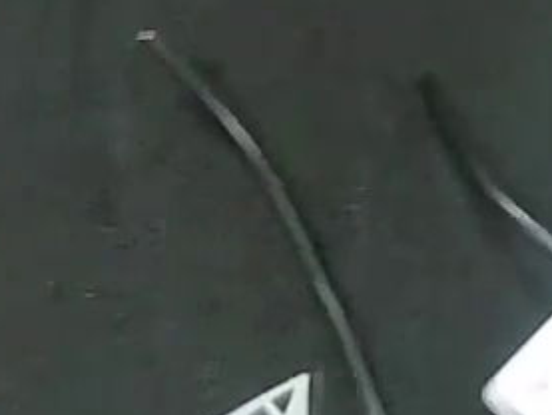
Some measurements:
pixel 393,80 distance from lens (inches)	10
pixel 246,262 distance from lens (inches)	10
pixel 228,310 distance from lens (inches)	9
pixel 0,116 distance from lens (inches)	10
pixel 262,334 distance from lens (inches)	9
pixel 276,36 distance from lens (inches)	11
